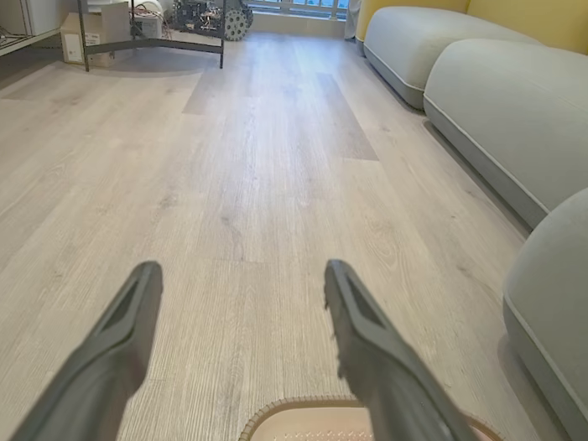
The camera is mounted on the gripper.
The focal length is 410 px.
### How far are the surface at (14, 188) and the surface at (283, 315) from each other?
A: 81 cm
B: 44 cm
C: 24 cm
A

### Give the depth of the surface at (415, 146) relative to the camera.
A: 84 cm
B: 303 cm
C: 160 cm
C

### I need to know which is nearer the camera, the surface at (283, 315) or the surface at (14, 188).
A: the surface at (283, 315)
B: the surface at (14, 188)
A

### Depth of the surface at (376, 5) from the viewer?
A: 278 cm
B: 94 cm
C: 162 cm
A

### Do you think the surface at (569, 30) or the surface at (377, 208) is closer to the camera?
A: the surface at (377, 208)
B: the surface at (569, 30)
A

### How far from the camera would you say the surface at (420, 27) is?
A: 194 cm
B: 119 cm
A

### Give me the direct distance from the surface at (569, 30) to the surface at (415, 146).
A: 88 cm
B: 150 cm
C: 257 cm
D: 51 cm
A

